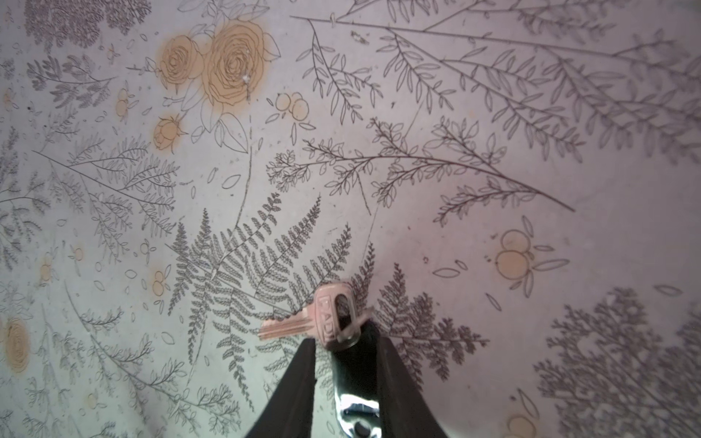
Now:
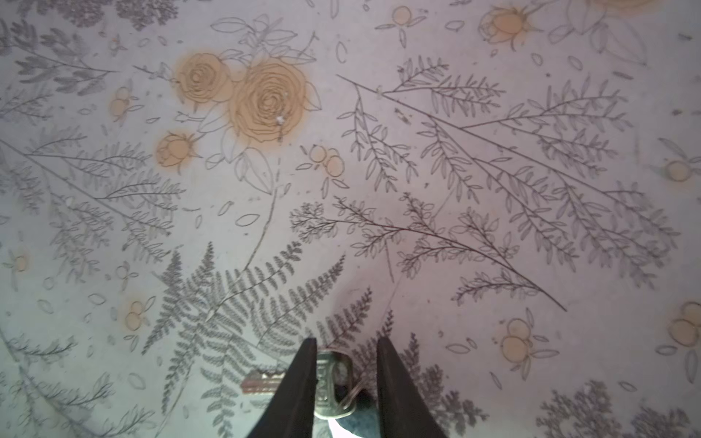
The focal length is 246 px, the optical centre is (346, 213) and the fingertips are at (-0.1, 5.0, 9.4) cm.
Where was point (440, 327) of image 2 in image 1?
[424, 252]
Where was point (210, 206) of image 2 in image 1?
[200, 176]
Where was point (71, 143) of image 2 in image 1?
[94, 148]
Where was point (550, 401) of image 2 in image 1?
[562, 318]
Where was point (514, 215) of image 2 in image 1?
[497, 112]
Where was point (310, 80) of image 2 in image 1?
[267, 30]
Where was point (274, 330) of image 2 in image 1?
[267, 279]
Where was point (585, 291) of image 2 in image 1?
[598, 183]
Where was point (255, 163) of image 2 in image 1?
[230, 127]
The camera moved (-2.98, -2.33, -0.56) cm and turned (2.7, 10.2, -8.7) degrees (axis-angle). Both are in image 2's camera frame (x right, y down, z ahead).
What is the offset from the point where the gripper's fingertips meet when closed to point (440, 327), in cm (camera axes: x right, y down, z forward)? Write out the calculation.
Match in image 1: (424, 252)
Lens distortion: small
With the camera's turn undone = (424, 252) rotated by (-2.7, -10.2, 8.7) degrees = (371, 270)
Parallax in x = 371 - 440 = -69 px
Pixels from centre = 371 - 346 = 25 px
Depth = (focal length · move right - pixels from centre · move ahead) / parallax = (246 · (-2.98) - 25 · (-0.56)) / (-69) = (-733.08 - (-14)) / (-69) = -719.08 / (-69) = 10.4 cm
Right of the camera ≈ 4.0 cm
Down from the camera ≈ 4.5 cm
From the fingertips = (right, down, depth) - fingertips = (4.0, 4.5, 10.4) - (-0.1, 5.0, 9.4) = (4.1, -0.5, 1.0) cm
If I closed now, would that point be between the fingertips? maybe
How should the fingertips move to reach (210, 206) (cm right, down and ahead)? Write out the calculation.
Match in image 1: (200, 176)
Lens distortion: small
With the camera's turn undone = (200, 176) rotated by (-2.7, -10.2, 8.7) degrees = (143, 156)
Parallax in x = 143 - 210 = -67 px
Pixels from centre = 143 - 346 = -203 px
Depth = (focal length · move right - pixels from centre · move ahead) / parallax = (246 · (-2.98) - (-203) · (-0.56)) / (-67) = (-733.08 - 113.68) / (-67) = -846.76 / (-67) = 12.6 cm
Right of the camera = (x - centre x) · depth / focal length = (210 - 346) · 12.6 / 246 = -7.0 cm
Down from the camera = (y - centre y) · depth / focal length = (206 - 213) · 12.6 / 246 = -0.4 cm
From the fingertips = (right, down, depth) - fingertips = (-7.0, -0.4, 12.6) - (-0.1, 5.0, 9.4) = (-6.9, -5.4, 3.2) cm
If I closed now, would that point be between the fingertips? no
